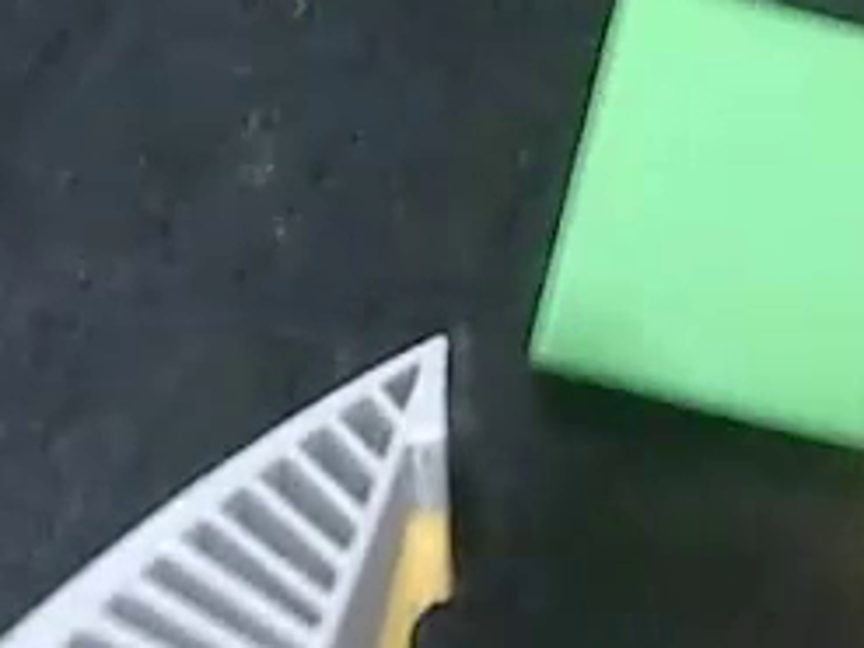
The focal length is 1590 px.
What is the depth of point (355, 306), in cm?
14.4
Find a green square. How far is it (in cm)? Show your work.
Location: (778, 173)
Edge pixels: (718, 410), (818, 20)
Apparent size = √((818 − 718)² + (410 − 20)²) = 403 px
Physical size ≈ 3.5 cm
Distance from the camera = focal length × physical size ÷ apparent size = 1590 × 3.5 ÷ 403 = 13.8 cm
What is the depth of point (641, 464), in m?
0.145
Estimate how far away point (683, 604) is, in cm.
14.4
